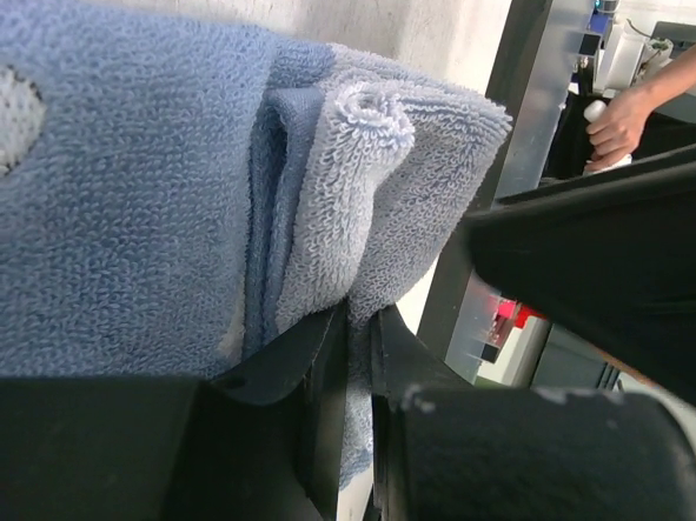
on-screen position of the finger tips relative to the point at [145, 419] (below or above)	above
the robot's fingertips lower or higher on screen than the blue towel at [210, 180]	lower
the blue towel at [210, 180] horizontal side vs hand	left
